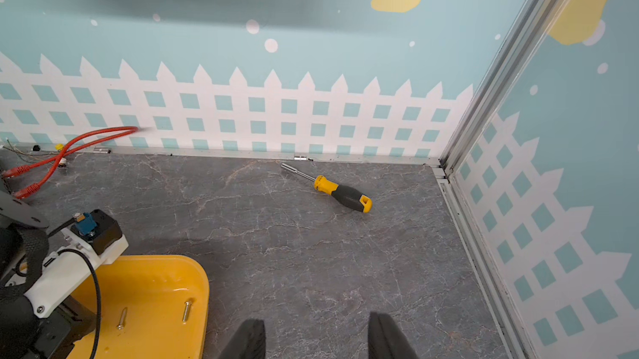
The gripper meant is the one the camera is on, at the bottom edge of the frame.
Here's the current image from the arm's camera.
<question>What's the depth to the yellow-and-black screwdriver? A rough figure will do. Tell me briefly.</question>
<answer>509 millimeters.</answer>
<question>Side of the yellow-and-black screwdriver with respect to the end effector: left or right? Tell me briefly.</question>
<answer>The yellow-and-black screwdriver? right.</answer>
